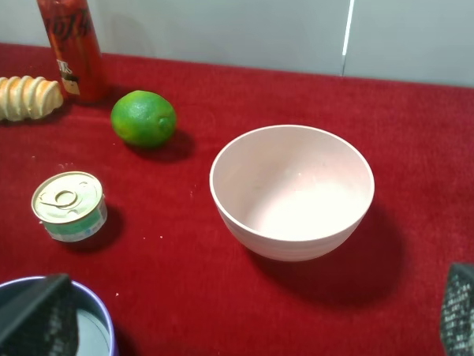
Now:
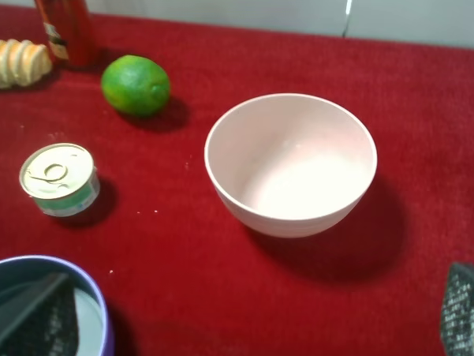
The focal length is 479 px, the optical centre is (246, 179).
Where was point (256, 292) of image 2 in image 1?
[259, 315]
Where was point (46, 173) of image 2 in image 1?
[56, 199]
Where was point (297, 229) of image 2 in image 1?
[299, 251]
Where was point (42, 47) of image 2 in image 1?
[55, 83]
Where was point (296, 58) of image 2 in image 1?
[296, 94]
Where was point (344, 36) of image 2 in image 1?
[341, 75]
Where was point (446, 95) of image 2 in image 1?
[440, 130]
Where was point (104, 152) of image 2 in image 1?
[112, 181]
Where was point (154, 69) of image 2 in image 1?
[161, 103]
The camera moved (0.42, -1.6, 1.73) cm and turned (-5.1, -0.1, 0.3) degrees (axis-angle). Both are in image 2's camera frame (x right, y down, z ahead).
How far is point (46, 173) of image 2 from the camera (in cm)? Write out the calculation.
Same point in image 1: (56, 199)
Lens distortion: small
With the camera's turn undone = (56, 199) rotated by (5.1, 0.1, -0.3) degrees = (57, 157)
Parallax in y = 157 − 173 = -16 px
Pixels from centre = 157 − 179 = -22 px
Depth = (focal length × move down − pixels from centre × move ahead) / parallax = (479 × (-1.6) − (-22) × 1.73) / (-16) = (-766.4 − (-38.06)) / (-16) = -728.34 / (-16) = 45.5 cm
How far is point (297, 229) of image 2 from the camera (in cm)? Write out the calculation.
Same point in image 1: (299, 251)
Lens distortion: small
With the camera's turn undone = (299, 251) rotated by (5.1, 0.1, -0.3) degrees = (300, 208)
Parallax in y = 208 − 229 = -21 px
Pixels from centre = 208 − 179 = 29 px
Depth = (focal length × move down − pixels from centre × move ahead) / parallax = (479 × (-1.6) − 29 × 1.73) / (-21) = (-766.4 − 50.17) / (-21) = -816.57 / (-21) = 38.9 cm
